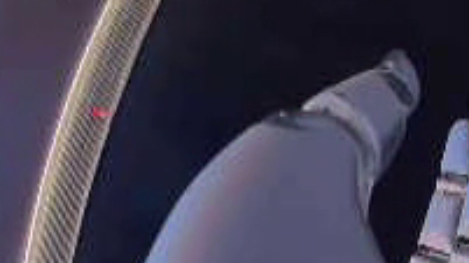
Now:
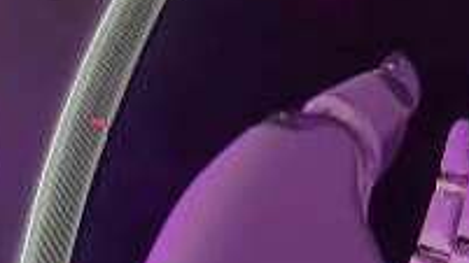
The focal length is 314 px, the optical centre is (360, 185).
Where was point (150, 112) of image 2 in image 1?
[152, 103]
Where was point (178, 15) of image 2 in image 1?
[178, 5]
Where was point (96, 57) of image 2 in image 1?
[97, 50]
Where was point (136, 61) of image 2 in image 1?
[137, 53]
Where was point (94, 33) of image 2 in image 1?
[94, 27]
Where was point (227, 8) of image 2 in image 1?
out of view
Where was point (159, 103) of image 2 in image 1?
[161, 93]
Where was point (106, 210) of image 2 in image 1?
[109, 202]
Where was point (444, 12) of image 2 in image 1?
out of view
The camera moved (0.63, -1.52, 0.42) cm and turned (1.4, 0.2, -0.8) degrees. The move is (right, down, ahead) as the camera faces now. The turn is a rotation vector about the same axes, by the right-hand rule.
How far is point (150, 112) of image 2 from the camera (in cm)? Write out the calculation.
Match in image 1: (152, 103)
Lens distortion: too large to triangulate
Depth by eye ≈ 110.2 cm
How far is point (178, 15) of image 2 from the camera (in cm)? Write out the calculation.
Match in image 1: (178, 5)
Lens distortion: too large to triangulate
Depth by eye ≈ 124.6 cm
